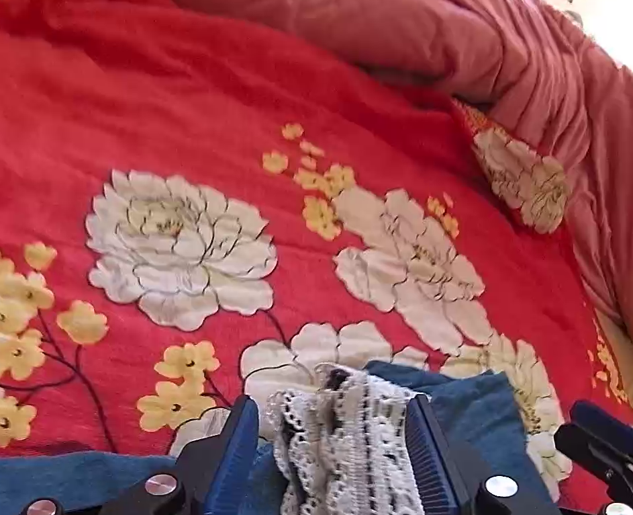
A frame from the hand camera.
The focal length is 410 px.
Has the surface at x=419, y=130 got more than 23cm of space between it and the camera? Answer yes or no. -> Yes.
Is it the surface at x=401, y=8 or the red floral blanket near x=63, y=115 that's farther from the camera? -> The surface at x=401, y=8.
Checking: how far is the surface at x=133, y=44 from my camera right now? -> 30.5cm.
